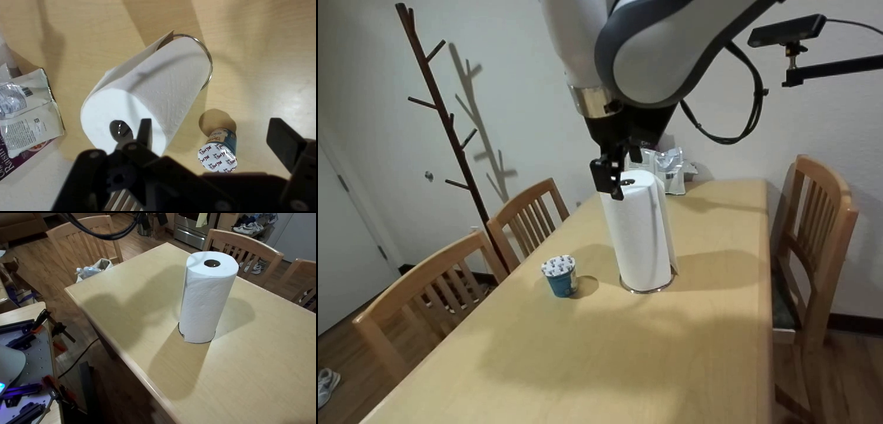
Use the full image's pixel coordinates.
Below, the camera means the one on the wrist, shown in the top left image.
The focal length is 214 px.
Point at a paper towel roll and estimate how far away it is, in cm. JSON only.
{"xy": [150, 90], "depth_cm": 29.5}
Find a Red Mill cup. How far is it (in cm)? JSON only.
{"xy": [217, 156], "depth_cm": 52.5}
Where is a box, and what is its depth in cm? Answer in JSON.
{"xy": [0, 159], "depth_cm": 75.6}
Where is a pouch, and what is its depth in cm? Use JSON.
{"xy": [30, 124], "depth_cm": 77.1}
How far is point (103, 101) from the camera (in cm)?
28.9
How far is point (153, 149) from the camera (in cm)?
29.7
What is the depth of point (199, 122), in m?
0.61
